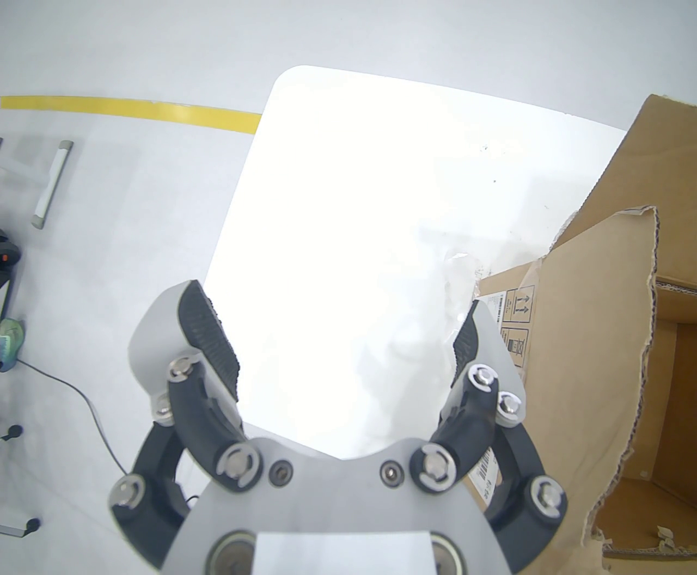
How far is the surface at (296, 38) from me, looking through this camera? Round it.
Around 115 centimetres
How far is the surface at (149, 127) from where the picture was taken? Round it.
Around 119 centimetres
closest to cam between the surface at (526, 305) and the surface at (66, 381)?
The surface at (526, 305)
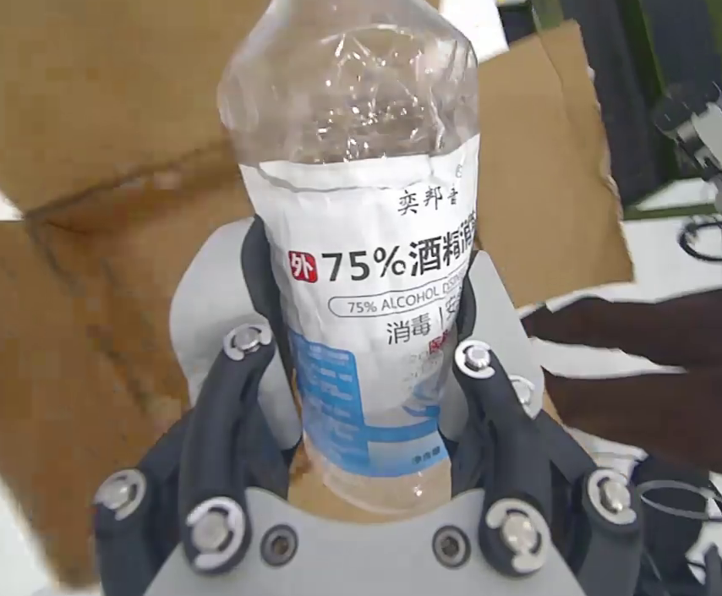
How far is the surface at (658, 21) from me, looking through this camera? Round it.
Around 96 centimetres
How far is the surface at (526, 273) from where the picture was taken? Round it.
Around 37 centimetres
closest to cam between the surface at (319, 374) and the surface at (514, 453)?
The surface at (514, 453)
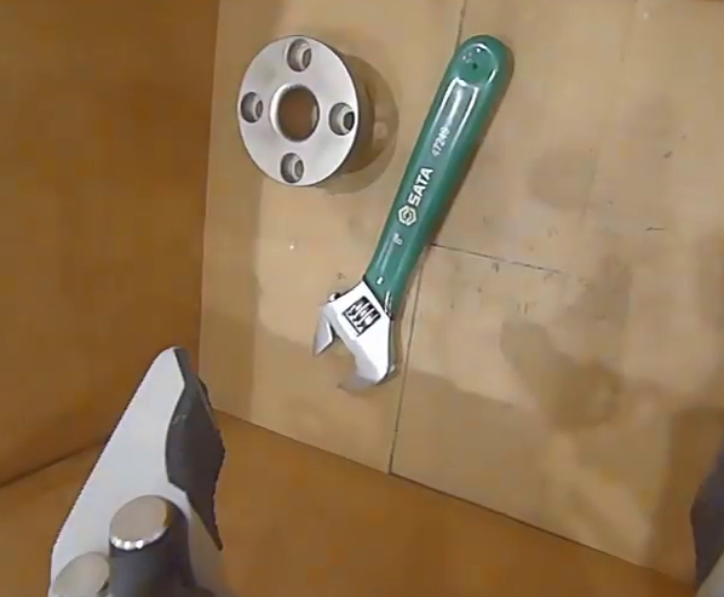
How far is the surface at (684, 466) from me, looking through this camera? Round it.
Around 20 centimetres
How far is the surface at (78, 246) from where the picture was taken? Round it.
Around 26 centimetres
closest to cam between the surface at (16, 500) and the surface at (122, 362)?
The surface at (16, 500)
